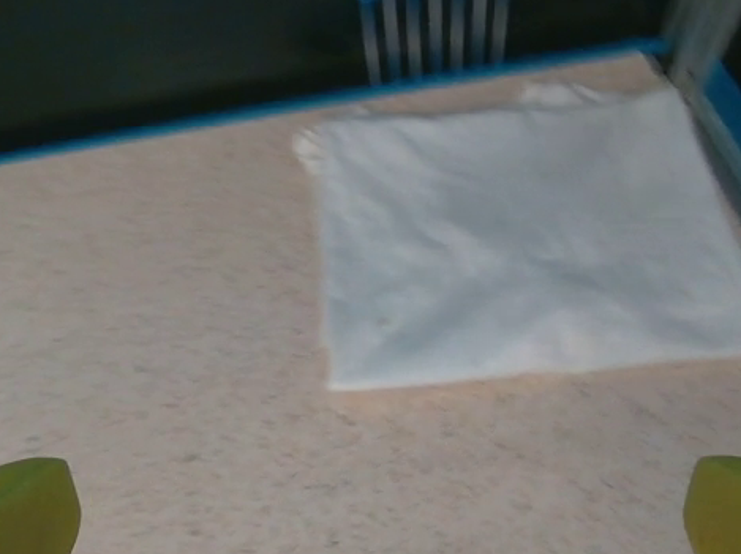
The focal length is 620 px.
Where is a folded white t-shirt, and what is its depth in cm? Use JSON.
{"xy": [526, 245], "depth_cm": 43.6}
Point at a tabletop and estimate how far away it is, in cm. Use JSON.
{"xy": [100, 348], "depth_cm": 42.8}
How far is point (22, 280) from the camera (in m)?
0.464
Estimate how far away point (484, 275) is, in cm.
42.2
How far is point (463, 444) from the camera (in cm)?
37.1
